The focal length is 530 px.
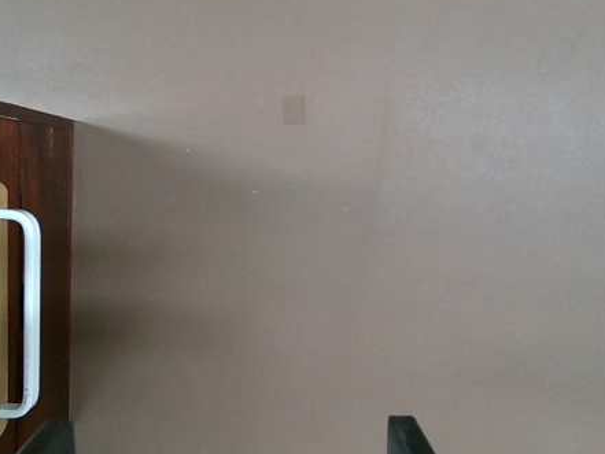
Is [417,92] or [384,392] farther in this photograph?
[384,392]

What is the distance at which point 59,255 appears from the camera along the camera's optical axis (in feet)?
1.715

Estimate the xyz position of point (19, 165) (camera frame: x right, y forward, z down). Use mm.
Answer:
(-238, 433, -52)

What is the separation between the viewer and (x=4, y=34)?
52.3cm

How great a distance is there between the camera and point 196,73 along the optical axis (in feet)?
1.754

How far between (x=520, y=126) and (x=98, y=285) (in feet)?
1.537

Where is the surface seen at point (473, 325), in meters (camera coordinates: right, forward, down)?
(0.180, 0.574, 0.105)

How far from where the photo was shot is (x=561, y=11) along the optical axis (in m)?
0.539

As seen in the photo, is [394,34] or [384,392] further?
[384,392]

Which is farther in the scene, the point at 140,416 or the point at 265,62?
the point at 140,416

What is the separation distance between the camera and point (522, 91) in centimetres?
54.7

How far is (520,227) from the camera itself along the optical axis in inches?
22.17

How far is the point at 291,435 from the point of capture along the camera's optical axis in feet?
1.913

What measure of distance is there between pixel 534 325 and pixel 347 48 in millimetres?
348

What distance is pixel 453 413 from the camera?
58.5 cm

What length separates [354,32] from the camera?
0.535 meters

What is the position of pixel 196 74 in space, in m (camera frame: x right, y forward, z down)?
(-0.108, 0.535, -0.154)

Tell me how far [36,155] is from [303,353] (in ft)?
1.085

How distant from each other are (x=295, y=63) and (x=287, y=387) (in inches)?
13.42

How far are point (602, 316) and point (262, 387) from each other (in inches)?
14.47

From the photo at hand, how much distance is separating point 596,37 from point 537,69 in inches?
2.50
